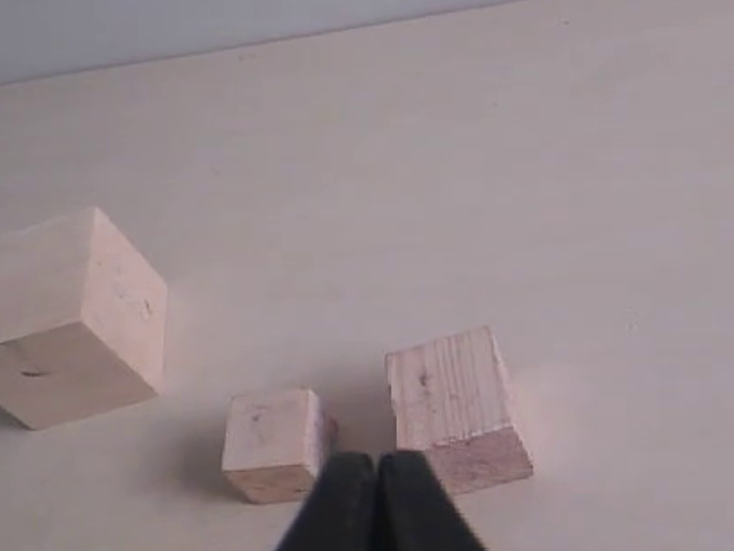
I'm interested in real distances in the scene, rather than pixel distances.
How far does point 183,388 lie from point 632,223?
0.831ft

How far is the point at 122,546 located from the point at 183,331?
0.125 meters

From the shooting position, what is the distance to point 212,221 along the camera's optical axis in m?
0.557

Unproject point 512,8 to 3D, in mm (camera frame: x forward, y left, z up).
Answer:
(578, -95, 174)

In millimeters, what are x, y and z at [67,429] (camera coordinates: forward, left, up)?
(499, 168, -87)

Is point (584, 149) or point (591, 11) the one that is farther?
point (591, 11)

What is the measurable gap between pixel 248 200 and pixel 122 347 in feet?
0.460

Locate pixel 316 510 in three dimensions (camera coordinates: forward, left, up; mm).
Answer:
(98, 6, -26)

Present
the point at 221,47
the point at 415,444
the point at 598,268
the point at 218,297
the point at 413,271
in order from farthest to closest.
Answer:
the point at 221,47, the point at 218,297, the point at 413,271, the point at 598,268, the point at 415,444

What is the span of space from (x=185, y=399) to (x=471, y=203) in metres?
0.190

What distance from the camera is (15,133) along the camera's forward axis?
696 mm

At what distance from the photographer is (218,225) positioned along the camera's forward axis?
553mm

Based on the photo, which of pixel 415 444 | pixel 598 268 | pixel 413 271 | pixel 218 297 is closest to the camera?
pixel 415 444

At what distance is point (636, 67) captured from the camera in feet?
1.667

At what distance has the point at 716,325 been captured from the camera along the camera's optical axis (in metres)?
0.399

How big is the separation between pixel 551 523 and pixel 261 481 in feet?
0.425

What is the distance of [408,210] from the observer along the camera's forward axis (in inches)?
19.85

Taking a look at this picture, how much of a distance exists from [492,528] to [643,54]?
0.951ft

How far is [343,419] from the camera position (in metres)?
0.438

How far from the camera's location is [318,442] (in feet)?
1.313

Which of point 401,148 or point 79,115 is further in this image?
point 79,115

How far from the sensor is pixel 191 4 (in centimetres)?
63.5

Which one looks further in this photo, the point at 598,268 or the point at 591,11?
the point at 591,11
